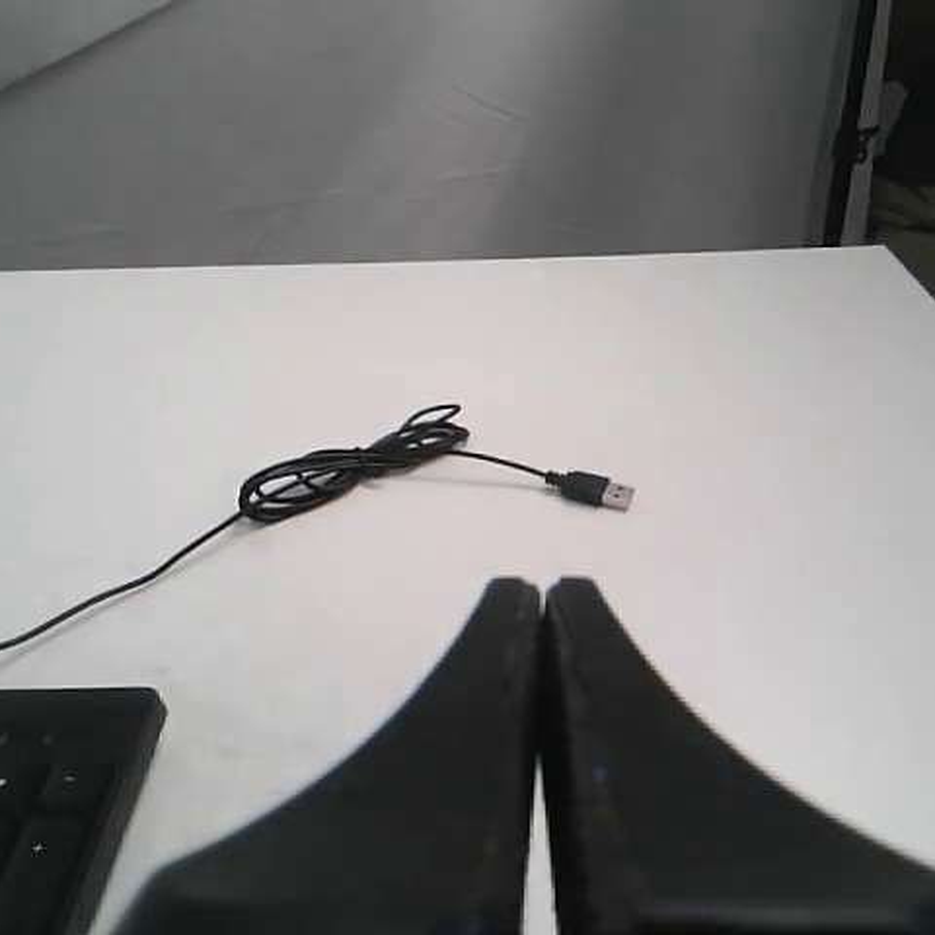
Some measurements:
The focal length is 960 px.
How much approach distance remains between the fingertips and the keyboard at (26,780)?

13.2 centimeters.

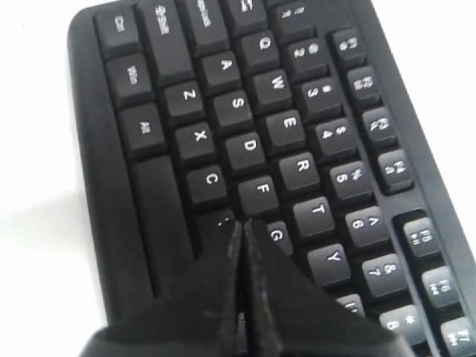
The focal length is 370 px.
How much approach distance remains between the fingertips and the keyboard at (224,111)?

5.3 centimeters.

